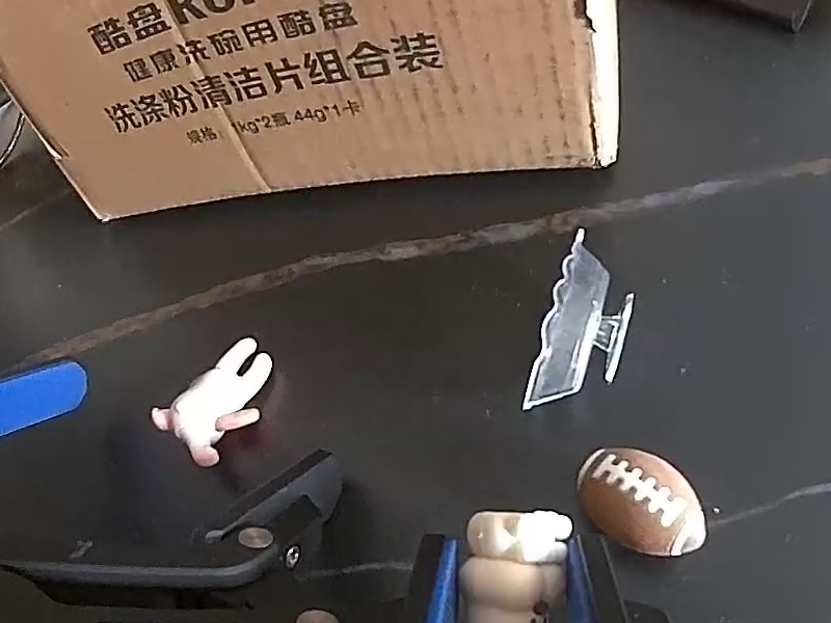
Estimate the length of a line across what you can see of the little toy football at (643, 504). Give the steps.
Real span ≈ 3.1 cm
Edge pixels: (586, 459), (698, 548)
Apparent span = √((698 − 586)² + (548 − 459)²) = 143 px
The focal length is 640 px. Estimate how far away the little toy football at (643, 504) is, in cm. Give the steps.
Distance from the camera = focal length × real span / apparent span = 640 × 3.1 / 143 = 13.9 cm
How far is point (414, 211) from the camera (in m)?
0.216
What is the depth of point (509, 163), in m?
0.208
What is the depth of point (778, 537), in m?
0.137
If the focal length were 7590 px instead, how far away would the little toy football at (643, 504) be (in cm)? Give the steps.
Distance from the camera = focal length × real span / apparent span = 7590 × 3.1 / 143 = 164.5 cm
